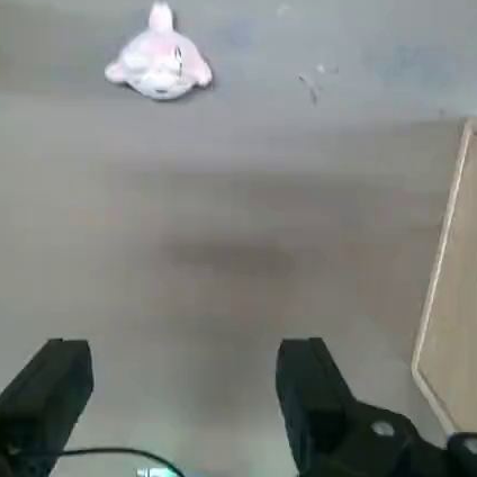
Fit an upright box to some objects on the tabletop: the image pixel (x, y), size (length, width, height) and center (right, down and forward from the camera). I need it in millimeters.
pink plush toy: [160, 63]; [94, 92, 76]; [-76, -183, 444] mm

